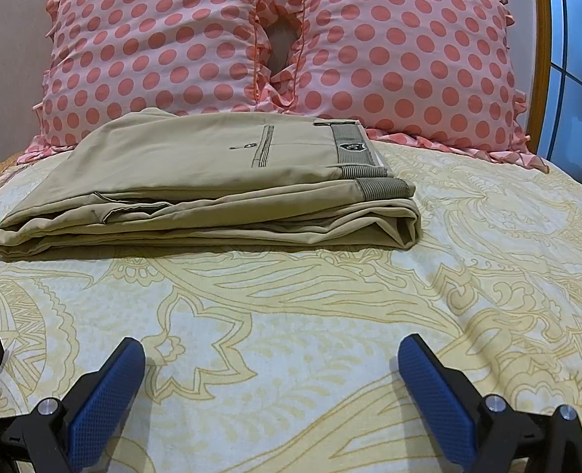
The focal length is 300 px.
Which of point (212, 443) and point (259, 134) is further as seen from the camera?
point (259, 134)

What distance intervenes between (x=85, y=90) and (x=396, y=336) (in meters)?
0.539

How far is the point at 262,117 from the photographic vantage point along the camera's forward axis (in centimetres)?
33.5

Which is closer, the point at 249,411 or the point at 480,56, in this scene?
the point at 249,411

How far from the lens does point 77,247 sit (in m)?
0.171

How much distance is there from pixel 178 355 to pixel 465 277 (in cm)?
14.3

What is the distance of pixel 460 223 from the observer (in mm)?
207

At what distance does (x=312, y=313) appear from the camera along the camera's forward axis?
0.133 m

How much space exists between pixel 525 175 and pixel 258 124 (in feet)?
1.264

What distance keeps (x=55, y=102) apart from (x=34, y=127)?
0.794ft

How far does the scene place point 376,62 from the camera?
36.7 cm

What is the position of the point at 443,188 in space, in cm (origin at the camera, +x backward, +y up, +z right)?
(-26.1, 4.7, 14.4)

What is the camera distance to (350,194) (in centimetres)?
17.9

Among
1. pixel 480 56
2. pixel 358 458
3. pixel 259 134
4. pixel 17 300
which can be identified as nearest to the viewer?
pixel 358 458

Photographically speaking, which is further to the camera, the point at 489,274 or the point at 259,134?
the point at 259,134

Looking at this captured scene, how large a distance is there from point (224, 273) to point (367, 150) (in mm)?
177

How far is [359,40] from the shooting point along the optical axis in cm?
36.2

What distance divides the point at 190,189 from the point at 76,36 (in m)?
0.489

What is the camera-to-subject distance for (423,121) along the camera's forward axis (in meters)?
0.393

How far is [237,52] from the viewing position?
403mm

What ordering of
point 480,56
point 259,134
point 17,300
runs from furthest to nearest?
1. point 480,56
2. point 259,134
3. point 17,300

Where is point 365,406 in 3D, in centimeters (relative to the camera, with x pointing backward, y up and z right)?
(-9.4, -6.0, 2.8)

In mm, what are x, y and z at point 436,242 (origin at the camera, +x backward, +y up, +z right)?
(-175, -3, 91)
